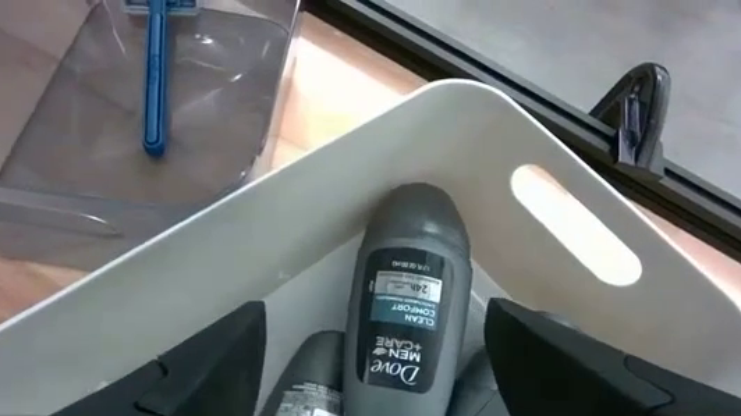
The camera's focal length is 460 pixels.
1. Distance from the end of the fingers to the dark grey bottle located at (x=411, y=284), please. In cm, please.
I'd put it at 5.9 centimeters.
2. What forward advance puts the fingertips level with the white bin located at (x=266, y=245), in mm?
Close to 60 millimeters.
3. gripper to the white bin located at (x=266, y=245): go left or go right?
Should be left.
